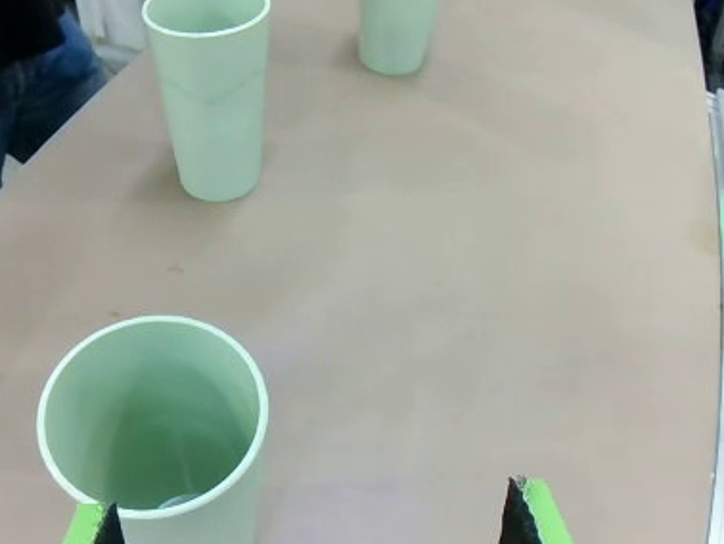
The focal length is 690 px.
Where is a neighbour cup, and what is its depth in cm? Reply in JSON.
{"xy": [228, 150], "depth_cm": 51.4}
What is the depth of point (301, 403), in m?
0.442
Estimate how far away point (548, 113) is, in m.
0.632
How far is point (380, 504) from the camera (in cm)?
39.7
